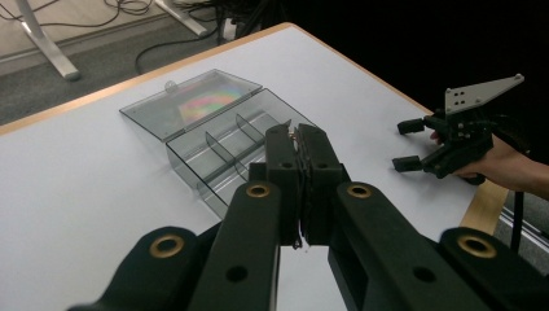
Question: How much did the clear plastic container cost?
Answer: I can't tell its price from the photo.

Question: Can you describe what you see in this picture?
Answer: A dark gripper reaches over a white table holding an open, clear plastic box with dividers, while a person's hand at the right holds another black gripper-like device.

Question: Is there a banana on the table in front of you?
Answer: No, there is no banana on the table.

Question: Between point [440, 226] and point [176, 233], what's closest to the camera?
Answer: point [176, 233]

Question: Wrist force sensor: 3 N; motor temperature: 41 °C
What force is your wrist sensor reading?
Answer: It reads 3 N.

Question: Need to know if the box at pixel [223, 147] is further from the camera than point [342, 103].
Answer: No

